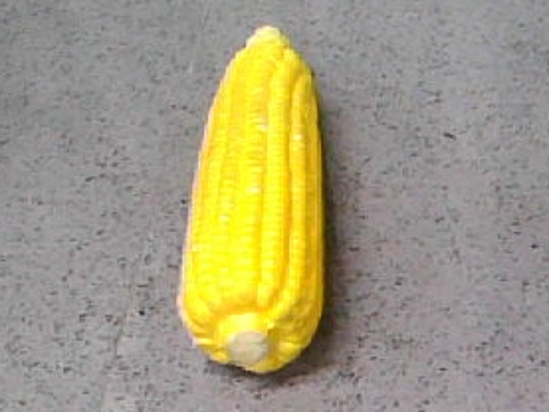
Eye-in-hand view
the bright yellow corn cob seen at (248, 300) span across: 4.7 cm
